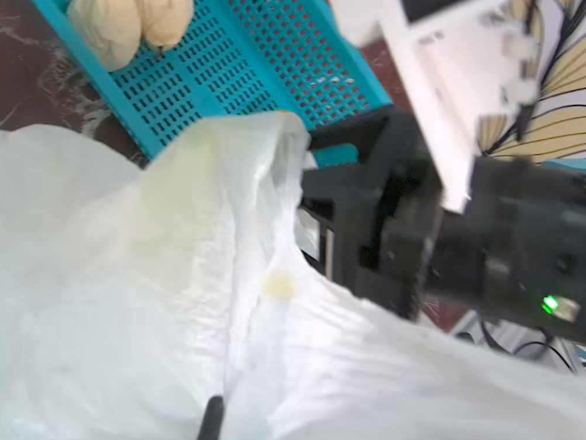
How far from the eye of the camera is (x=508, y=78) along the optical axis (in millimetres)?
135

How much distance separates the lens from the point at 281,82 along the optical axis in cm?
49.6

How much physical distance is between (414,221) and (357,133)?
66mm

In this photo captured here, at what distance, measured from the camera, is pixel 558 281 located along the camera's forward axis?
14.9 centimetres

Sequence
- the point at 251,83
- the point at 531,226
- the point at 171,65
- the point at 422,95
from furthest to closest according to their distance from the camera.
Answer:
the point at 251,83
the point at 171,65
the point at 531,226
the point at 422,95

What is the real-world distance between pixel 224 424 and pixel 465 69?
0.121 meters

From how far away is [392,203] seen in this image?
0.511ft

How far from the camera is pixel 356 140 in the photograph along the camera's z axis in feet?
0.632

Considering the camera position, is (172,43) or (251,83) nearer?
(172,43)

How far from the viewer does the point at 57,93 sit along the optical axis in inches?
13.79

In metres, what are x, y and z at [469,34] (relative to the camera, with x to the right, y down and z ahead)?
(0.054, -0.055, 0.129)

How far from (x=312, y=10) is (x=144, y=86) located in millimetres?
202

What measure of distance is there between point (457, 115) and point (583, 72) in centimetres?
56.8

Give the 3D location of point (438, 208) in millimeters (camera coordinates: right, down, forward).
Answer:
(48, -4, 145)

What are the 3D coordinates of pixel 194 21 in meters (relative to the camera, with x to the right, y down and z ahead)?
(-0.121, -0.226, 0.448)

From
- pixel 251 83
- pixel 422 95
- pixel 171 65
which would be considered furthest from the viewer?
pixel 251 83

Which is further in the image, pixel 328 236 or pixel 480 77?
pixel 328 236

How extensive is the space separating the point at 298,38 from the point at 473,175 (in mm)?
348

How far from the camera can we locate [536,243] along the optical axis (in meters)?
0.150

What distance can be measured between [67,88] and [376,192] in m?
0.351

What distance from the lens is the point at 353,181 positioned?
0.498 ft

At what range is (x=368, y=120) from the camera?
7.57 inches

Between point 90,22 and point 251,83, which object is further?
point 251,83
